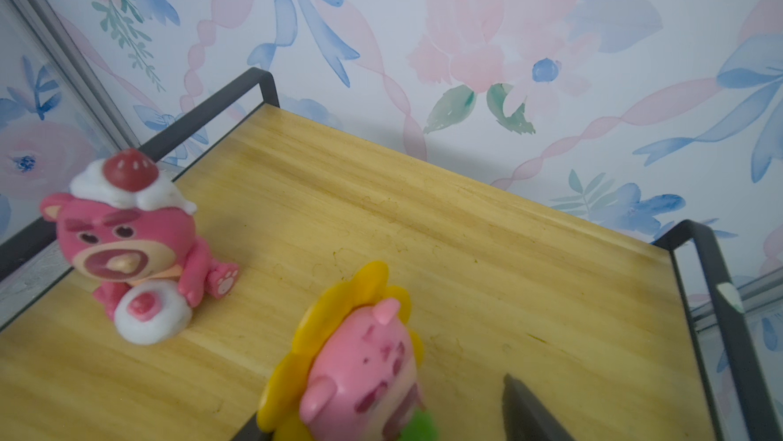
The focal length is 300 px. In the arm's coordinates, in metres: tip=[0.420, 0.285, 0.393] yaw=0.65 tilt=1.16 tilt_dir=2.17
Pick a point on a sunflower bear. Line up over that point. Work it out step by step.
Sunflower bear: pixel (363, 387)
Spot straight below the gripper: (398, 395)
Offset right in the picture: about -0.012 m
Offset up in the picture: about -0.005 m (as if seen from straight overhead; perspective puts the point's pixel above the landing spot)
Picture right, in the arm's axes = (cos(yaw), sin(yaw)) = (cos(0.65), sin(0.65)) = (0.796, 0.605)
Picture up, in the arm's axes = (-sin(yaw), cos(yaw)) = (-0.605, 0.796)
Move = offset right * picture right + offset up * picture up = -0.012 * (0.796, 0.605) + (-0.005) * (-0.605, 0.796) = (-0.007, -0.011) m
Goal = tip + move = (0.420, 0.285) + (-0.007, -0.011) = (0.413, 0.274) m
Distance to move = sqrt((-0.007)^2 + (-0.011)^2) = 0.013 m
Lined up before moving (within 0.02 m)? 0.013 < 0.02, so yes
